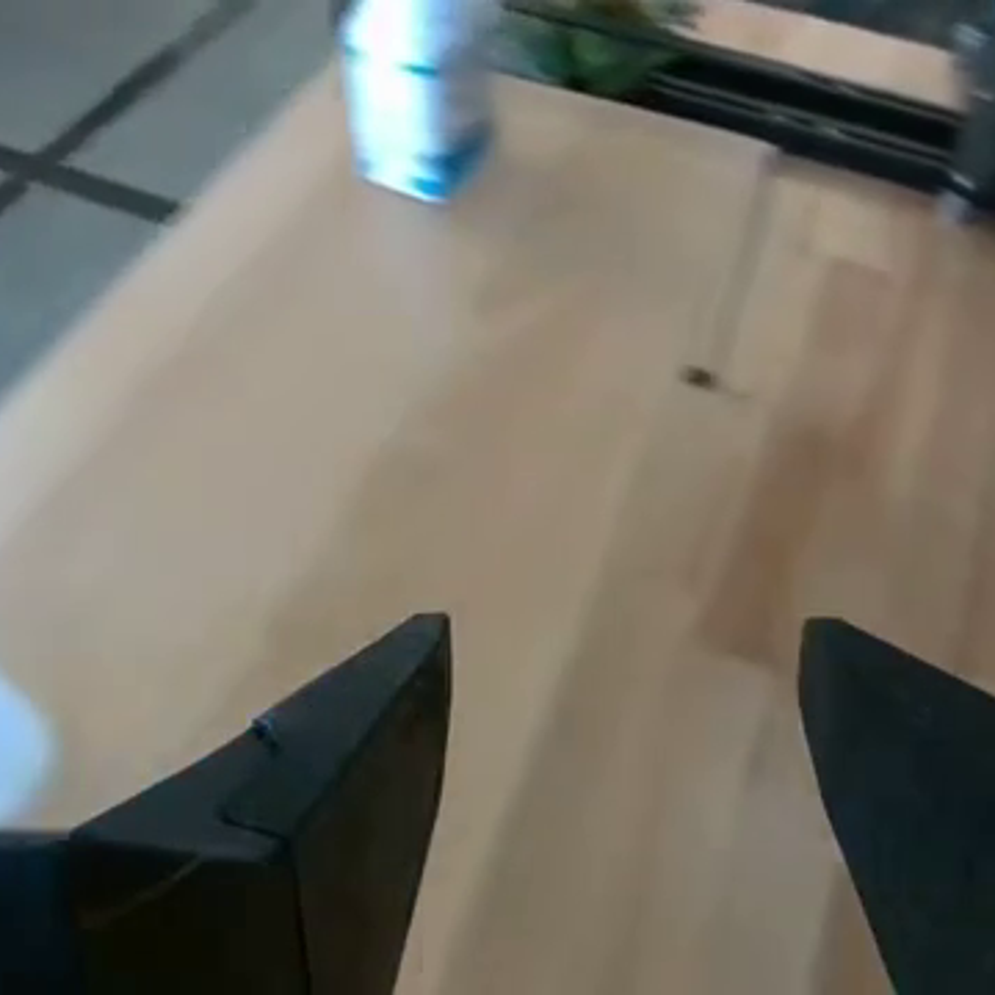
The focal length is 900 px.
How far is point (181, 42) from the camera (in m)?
2.182
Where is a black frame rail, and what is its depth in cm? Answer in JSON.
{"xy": [836, 122], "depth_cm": 61.7}
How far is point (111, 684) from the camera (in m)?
0.231
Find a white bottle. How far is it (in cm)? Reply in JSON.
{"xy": [393, 109], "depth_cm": 31.3}
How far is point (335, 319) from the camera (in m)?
0.305
